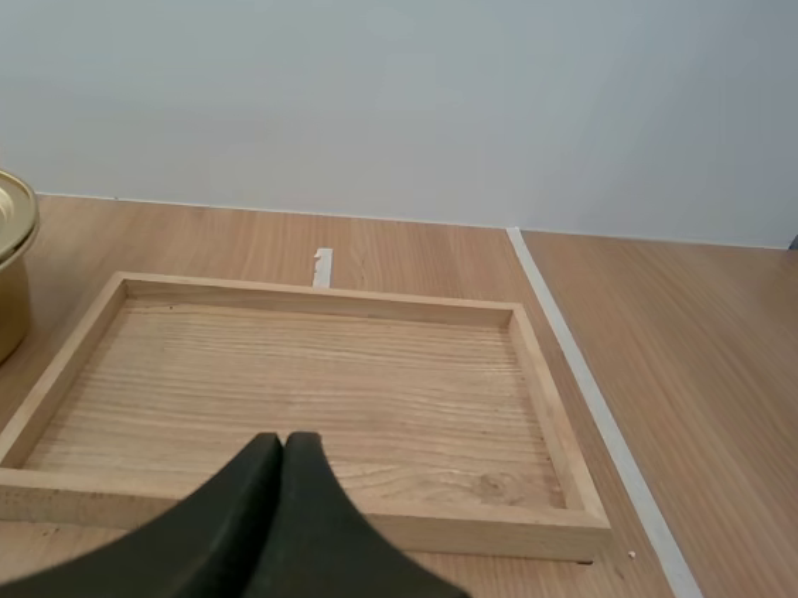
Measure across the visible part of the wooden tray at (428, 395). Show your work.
Real size ≈ 26.0 cm
Edges: (29, 393), (571, 434)
Size in pixels = √((571 - 29)² + (434 - 393)²) = 544 px
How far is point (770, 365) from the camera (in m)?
0.356
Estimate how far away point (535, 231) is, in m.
0.490
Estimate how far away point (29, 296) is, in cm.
32.7
